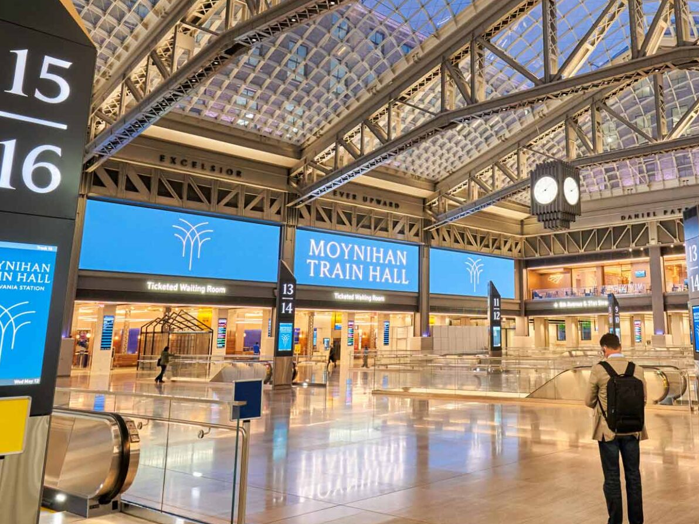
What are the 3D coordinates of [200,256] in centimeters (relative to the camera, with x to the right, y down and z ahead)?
(-708, -37, 3328)

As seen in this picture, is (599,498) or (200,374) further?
(200,374)

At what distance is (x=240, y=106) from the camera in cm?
2951

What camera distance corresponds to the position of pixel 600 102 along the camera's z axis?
83.0 feet

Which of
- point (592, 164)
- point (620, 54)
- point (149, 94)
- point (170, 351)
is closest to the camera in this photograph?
point (149, 94)

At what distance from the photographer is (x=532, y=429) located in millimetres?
12327

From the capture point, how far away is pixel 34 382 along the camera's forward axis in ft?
18.1

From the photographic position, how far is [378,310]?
39294mm

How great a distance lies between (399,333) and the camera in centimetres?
4385

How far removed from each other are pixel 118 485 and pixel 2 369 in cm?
264

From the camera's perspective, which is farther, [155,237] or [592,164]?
[155,237]

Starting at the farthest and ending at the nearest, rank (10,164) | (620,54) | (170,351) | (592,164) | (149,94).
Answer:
(170,351) → (620,54) → (592,164) → (149,94) → (10,164)

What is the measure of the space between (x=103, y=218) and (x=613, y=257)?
112 ft

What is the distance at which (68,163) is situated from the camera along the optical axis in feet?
19.0

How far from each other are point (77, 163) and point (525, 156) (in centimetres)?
3558

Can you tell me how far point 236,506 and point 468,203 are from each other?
102 ft

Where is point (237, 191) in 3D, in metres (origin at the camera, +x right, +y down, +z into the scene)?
(-5.48, -3.81, 34.17)

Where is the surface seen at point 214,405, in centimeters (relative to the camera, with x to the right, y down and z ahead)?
(-138, 157, 734)

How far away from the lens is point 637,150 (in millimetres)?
23116

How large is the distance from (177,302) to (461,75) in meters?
17.8

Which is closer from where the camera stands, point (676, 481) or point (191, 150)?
point (676, 481)

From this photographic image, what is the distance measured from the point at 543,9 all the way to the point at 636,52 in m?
3.61

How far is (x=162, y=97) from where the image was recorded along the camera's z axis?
67.5ft
